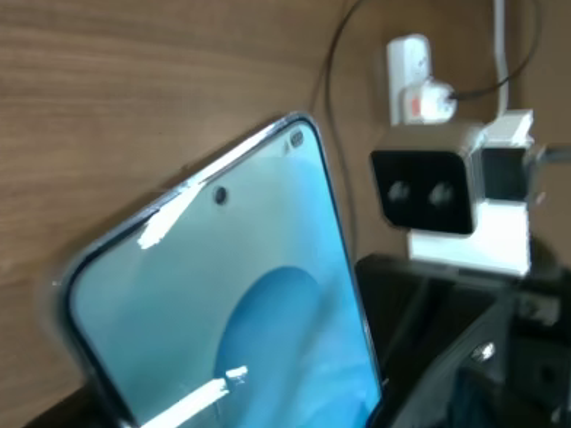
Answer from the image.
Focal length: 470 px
depth to the surface at (x=41, y=53):
29.8 cm
3D dist the surface at (x=289, y=8) to the surface at (x=188, y=74):
13.5 cm
the surface at (x=188, y=74) range from camera:
37.0 cm
the surface at (x=200, y=26) distance from lens:
37.6 cm
measured distance the surface at (x=41, y=53) to the surface at (x=509, y=272):
29.5 cm
